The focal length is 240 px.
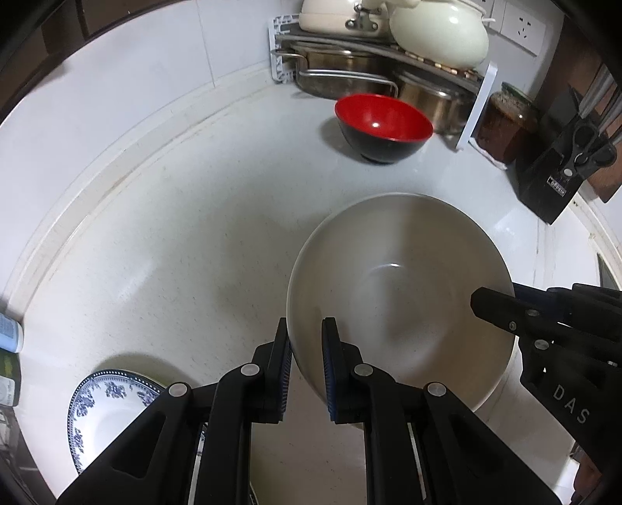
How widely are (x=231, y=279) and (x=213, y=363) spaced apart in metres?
0.08

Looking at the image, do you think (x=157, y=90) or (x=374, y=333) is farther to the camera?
(x=157, y=90)

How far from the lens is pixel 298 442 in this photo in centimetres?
14.8

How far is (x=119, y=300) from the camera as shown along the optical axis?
0.20 metres

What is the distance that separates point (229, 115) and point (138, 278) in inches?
12.14

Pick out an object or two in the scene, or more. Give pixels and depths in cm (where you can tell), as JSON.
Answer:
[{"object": "blue-patterned white plate", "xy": [113, 411]}, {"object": "corner rack", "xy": [369, 48]}, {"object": "black knife block", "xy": [543, 184]}, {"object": "large beige bowl", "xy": [396, 306], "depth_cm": 15.4}]

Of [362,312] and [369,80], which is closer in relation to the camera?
[362,312]

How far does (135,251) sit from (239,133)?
8.87 inches

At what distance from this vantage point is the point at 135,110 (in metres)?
0.24

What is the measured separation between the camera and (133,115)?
0.24m

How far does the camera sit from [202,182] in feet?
0.88

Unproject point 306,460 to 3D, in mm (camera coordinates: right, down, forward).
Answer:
(-1, 154, 141)

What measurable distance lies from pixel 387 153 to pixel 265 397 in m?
0.25

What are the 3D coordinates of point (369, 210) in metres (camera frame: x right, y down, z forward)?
(0.037, -0.032, 0.136)

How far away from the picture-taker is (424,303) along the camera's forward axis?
0.491 ft

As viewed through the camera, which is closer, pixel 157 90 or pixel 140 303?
pixel 140 303

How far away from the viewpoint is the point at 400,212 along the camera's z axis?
138 mm

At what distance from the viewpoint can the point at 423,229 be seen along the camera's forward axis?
14.2 cm
